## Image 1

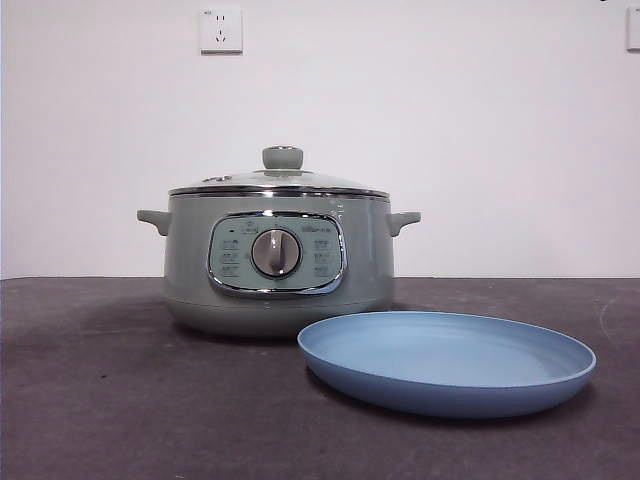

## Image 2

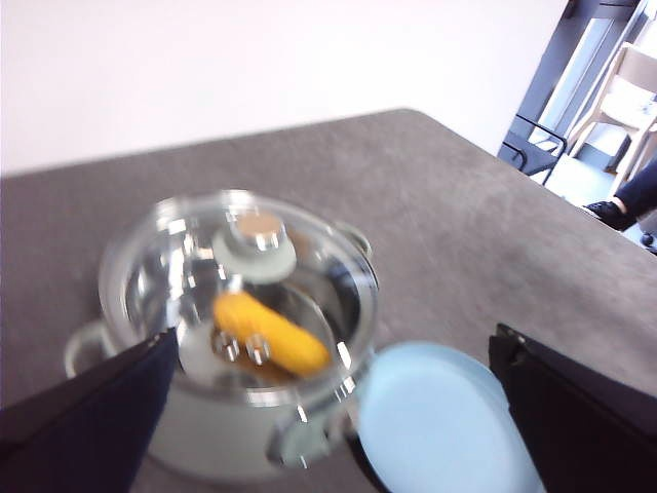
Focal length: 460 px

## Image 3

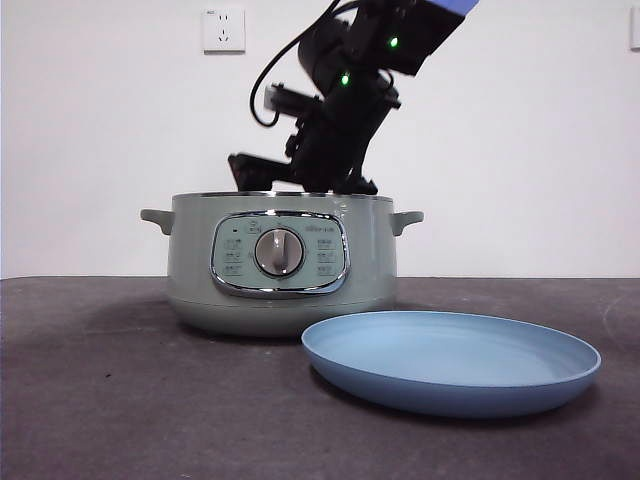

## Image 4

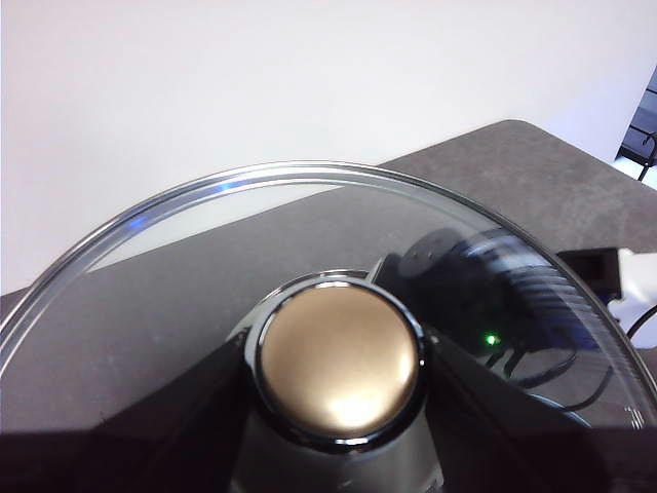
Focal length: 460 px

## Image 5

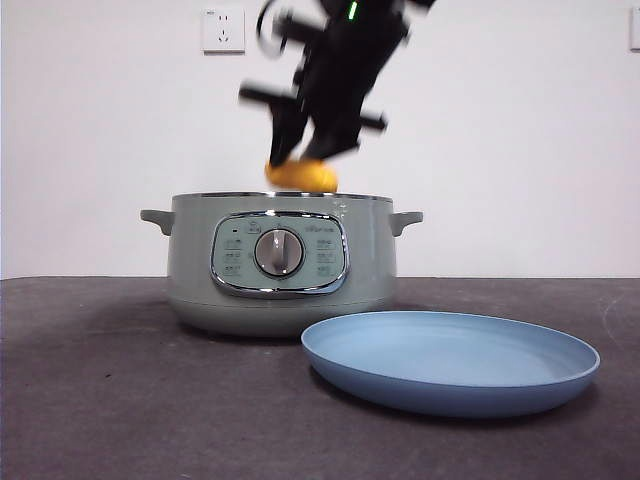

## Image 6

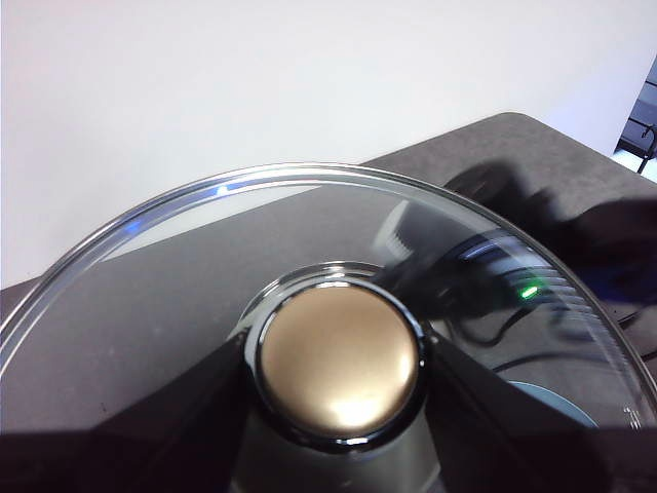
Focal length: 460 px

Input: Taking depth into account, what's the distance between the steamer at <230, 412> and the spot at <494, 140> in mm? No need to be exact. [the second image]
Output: 1552 millimetres.
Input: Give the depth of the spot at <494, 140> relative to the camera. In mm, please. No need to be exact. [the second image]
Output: 1662 millimetres.
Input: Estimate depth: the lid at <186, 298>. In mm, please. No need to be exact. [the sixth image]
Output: 610 millimetres.
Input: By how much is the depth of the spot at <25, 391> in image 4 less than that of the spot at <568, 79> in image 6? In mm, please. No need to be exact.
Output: 1053 millimetres.
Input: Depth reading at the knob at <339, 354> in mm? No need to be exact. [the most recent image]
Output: 103 millimetres.
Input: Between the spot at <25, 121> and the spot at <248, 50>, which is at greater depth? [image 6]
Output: The spot at <248, 50>.
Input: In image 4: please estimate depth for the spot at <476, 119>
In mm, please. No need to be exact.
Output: 1107 millimetres.
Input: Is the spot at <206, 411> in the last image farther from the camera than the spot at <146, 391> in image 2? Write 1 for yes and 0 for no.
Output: 0
